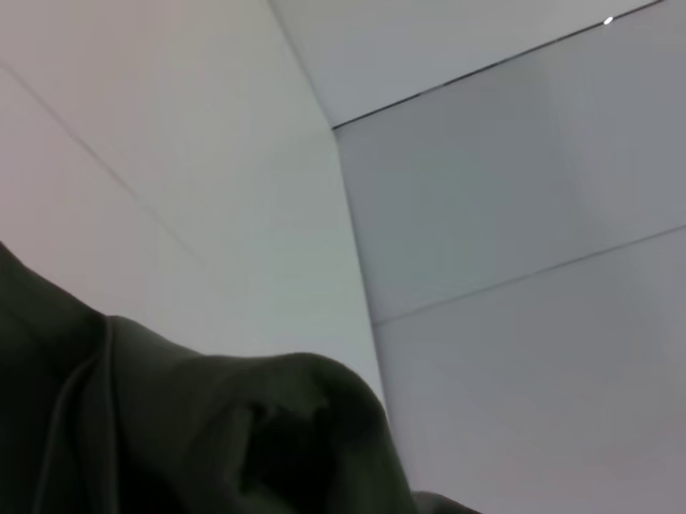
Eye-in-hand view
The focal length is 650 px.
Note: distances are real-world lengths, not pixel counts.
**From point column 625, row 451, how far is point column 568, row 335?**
6.1 inches

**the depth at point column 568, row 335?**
33.5 inches

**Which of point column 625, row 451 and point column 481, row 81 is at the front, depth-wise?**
point column 625, row 451

